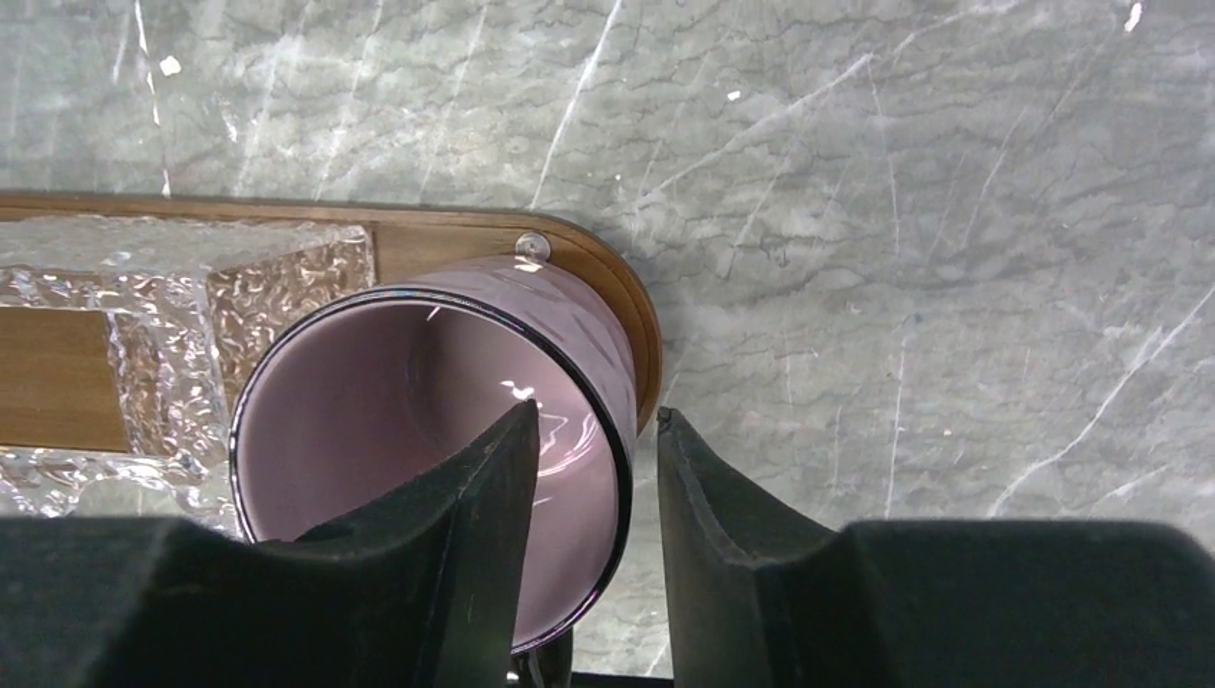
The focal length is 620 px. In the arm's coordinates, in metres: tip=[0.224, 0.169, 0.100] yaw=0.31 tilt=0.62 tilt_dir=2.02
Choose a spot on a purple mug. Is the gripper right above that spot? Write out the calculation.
Purple mug: pixel (390, 376)
Where the gripper would land: (621, 348)
Gap right in the image: about -0.068 m
Gap up in the image: about -0.003 m
Image right, in the arm's axes = (cos(yaw), sin(yaw)) = (cos(0.31), sin(0.31)) = (0.952, 0.305)
Image up, in the arm's axes = (-sin(yaw), cos(yaw)) = (-0.305, 0.952)
Move = gap right * image right + gap up * image up = -0.068 * (0.952, 0.305) + (-0.003) * (-0.305, 0.952) = (-0.064, -0.024) m
Target = tip + move = (0.224, 0.169) + (-0.064, -0.024) = (0.160, 0.145) m
Length of the move = sqrt((-0.064)^2 + (-0.024)^2) = 0.068 m
Lined up (within 0.02 m)? 0.068 >= 0.02, so no
